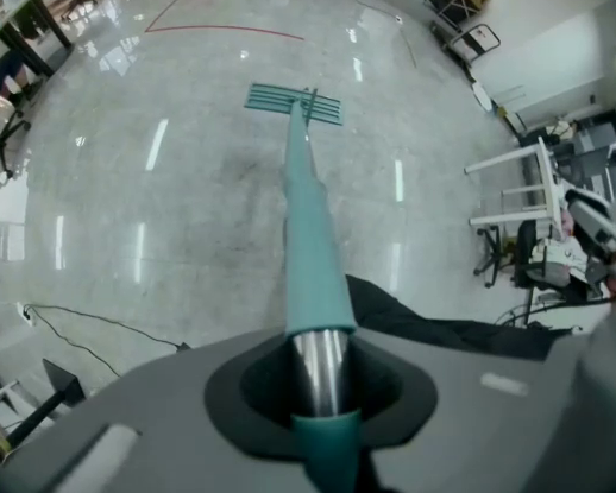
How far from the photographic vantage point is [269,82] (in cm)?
72.2

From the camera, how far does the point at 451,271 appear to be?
1136 millimetres

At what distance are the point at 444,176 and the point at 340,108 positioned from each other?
3.645 feet

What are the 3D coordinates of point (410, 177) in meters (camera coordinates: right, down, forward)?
(0.654, -0.437, 0.997)

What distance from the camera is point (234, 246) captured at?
0.720 m

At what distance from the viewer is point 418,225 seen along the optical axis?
1.015 meters

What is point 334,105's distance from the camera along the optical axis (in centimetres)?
50.3

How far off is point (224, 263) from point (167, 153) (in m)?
0.553

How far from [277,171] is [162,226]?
21.77 inches

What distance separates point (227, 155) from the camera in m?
0.693

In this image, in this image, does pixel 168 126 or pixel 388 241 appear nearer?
pixel 168 126

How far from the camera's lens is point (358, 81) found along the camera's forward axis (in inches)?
34.65

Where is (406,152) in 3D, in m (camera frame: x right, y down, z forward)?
(0.637, -0.609, 0.988)

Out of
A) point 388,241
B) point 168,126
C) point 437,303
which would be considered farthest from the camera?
point 437,303

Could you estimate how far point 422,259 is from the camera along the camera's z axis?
1.033 m

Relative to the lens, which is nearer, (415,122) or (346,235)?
(346,235)

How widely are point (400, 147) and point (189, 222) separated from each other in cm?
124.1

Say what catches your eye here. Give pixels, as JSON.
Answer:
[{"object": "handle", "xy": [313, 227]}]
